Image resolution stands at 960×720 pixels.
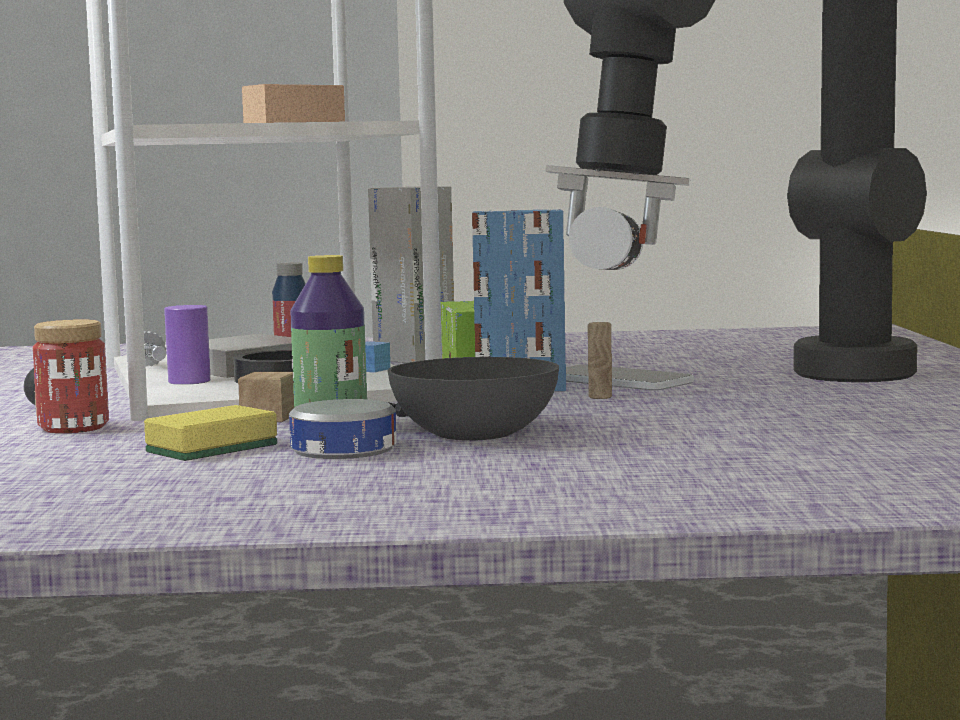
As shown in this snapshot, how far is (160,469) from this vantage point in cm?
114.7

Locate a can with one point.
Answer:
(342, 428)

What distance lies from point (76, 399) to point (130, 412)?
7.6 cm

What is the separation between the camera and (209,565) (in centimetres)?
91.1

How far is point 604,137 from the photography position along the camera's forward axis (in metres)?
1.285

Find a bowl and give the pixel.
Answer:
(474, 399)

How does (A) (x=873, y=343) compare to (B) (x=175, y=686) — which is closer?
(A) (x=873, y=343)

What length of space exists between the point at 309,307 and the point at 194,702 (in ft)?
4.165

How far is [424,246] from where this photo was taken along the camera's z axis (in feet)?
4.705

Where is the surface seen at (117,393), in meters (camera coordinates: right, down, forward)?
(-0.372, 0.034, 1.542)

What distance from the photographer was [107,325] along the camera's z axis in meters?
1.739

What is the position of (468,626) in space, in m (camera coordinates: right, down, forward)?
(-0.021, 0.481, 2.714)

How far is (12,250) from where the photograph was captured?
5.230 m

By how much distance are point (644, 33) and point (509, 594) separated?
5.871ft

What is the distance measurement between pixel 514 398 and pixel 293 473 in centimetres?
19.3

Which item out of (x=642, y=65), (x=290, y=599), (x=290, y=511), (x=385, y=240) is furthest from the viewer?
(x=290, y=599)

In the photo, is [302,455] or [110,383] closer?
[302,455]

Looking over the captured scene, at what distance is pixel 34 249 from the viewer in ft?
17.413

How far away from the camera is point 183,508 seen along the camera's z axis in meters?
1.014
